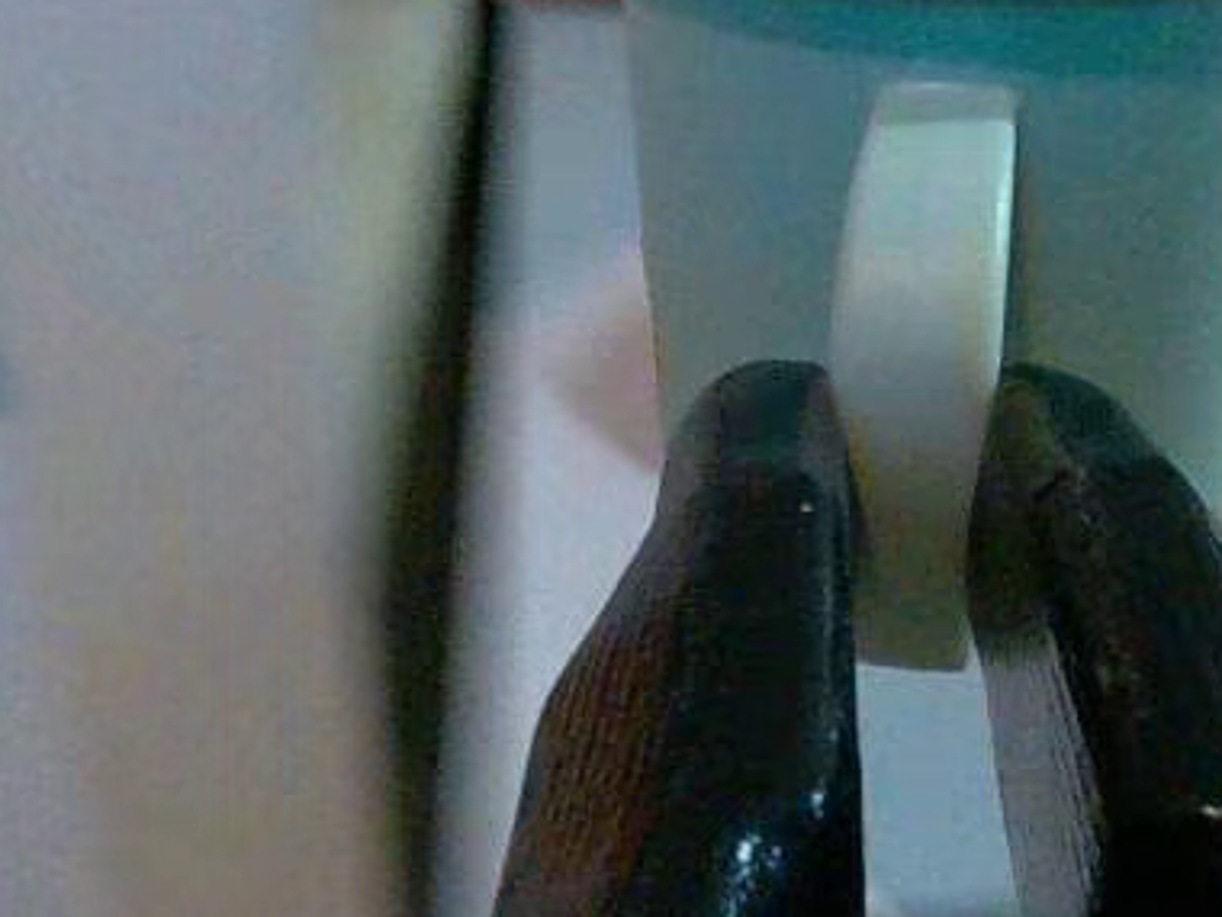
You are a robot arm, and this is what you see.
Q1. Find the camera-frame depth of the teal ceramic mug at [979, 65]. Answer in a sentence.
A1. From the lens, the teal ceramic mug at [979, 65] is about 4.3 in away.

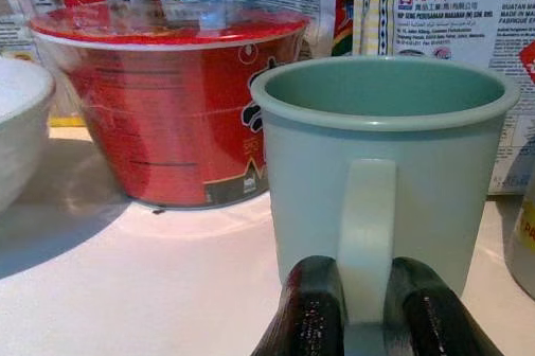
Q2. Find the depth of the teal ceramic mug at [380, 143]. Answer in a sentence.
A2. From the lens, the teal ceramic mug at [380, 143] is about 4.2 in away.

